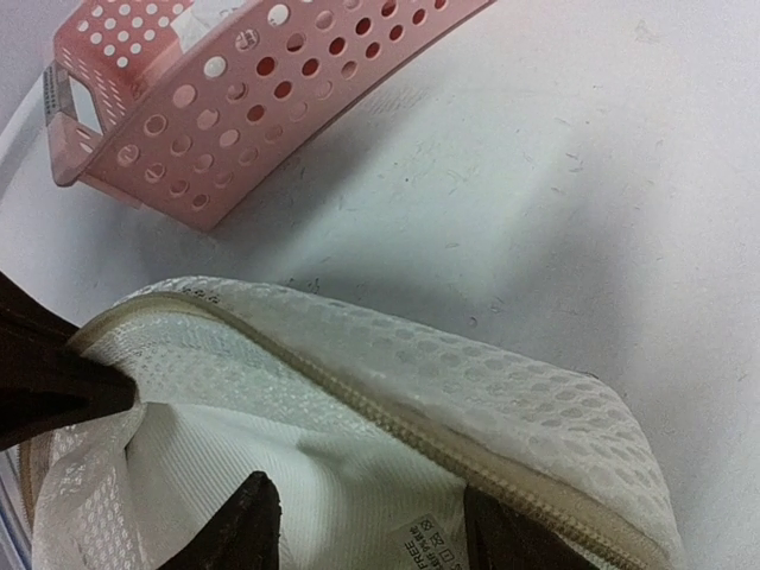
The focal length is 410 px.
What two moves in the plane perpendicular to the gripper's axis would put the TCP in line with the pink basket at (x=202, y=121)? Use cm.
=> 7 cm left; 8 cm up
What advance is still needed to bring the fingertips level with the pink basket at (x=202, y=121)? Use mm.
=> 91 mm
